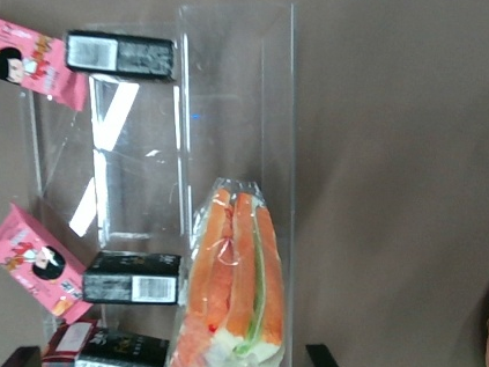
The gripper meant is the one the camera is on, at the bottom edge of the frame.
What distance along the pointing axis separates the jaws from the pink packet seen at 31,259? In m, please. 0.257
Is the pointing axis of your fingers within 0.047 meters of the sandwich seen at 228,287? Yes or no? Yes.
how far do I still have to push forward to be even with the sandwich seen at 228,287
In m, please. 0.081
